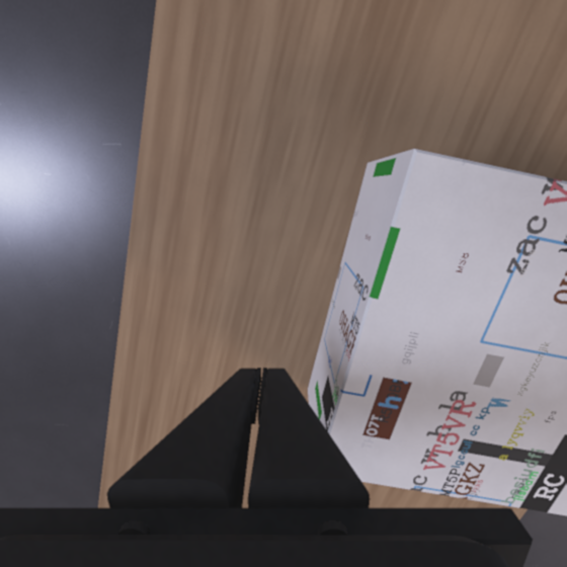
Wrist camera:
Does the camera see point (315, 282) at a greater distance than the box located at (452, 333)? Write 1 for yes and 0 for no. 1
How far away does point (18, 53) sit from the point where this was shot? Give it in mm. around 120 mm
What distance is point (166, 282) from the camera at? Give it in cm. around 14.7 cm
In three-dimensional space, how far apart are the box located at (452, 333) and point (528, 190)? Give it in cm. around 4.5 cm
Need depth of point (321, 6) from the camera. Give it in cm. around 11.2 cm
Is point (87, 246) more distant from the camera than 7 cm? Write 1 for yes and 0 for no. 1
